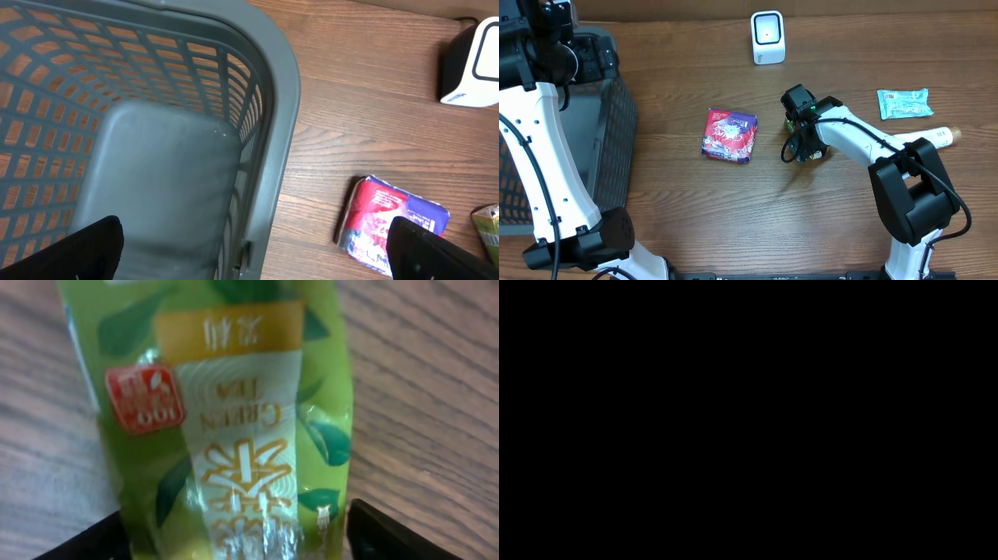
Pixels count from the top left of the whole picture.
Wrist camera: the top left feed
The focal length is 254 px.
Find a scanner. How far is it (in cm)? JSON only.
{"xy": [472, 66], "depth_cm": 38.5}
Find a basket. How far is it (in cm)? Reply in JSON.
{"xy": [272, 117], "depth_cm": 15.0}
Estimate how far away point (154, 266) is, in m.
0.39
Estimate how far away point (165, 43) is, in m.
0.22
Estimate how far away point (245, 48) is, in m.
0.17
